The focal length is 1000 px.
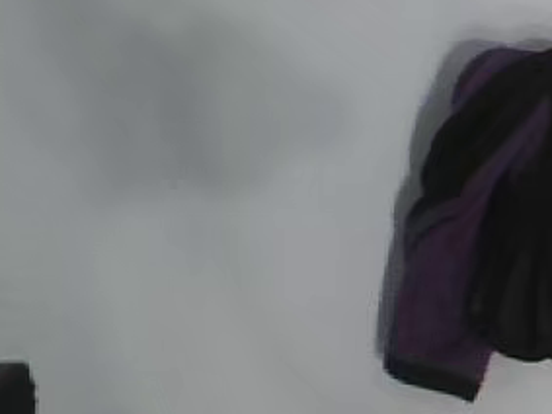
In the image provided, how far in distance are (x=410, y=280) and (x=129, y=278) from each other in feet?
0.380

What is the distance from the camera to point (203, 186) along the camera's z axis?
39.0cm

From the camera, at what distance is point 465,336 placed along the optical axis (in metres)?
0.351

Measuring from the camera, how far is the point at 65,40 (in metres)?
0.403

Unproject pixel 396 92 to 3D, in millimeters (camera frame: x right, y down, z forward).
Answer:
(45, -42, 368)

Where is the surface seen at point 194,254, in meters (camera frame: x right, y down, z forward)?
(-0.032, 0.019, 0.393)

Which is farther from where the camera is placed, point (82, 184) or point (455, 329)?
point (82, 184)

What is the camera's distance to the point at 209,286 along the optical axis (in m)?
0.391

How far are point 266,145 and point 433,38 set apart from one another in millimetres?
75

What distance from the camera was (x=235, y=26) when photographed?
1.262ft

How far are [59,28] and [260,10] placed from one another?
8.5 cm

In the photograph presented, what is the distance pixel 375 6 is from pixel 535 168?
90mm

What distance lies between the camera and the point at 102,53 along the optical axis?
1.309 ft

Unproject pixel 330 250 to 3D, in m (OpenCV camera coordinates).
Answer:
(0.021, 0.017, 0.378)

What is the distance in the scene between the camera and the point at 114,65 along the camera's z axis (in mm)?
398

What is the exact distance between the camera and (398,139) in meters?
0.368

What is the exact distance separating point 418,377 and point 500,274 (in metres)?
0.050

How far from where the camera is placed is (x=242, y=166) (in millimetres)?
385

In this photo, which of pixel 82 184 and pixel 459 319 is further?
pixel 82 184

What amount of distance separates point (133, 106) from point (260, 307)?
0.094 metres
